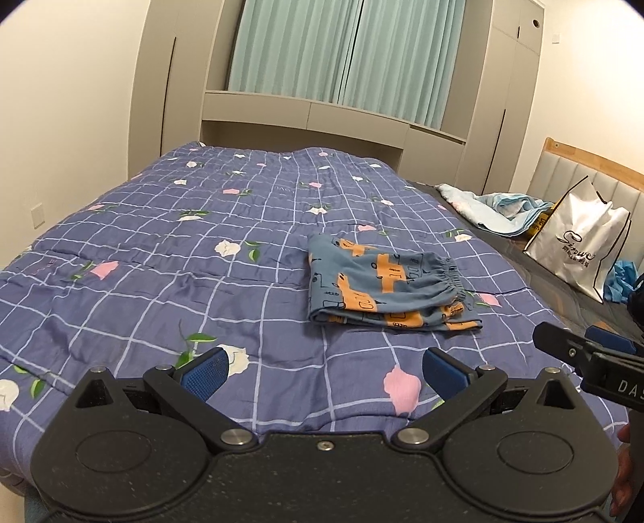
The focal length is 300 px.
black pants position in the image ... Not found
depth at the blue pants ... 37.7 centimeters
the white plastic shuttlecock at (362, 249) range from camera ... Not in the image
purple checked quilt pixel ... (161, 282)
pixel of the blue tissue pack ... Not in the image
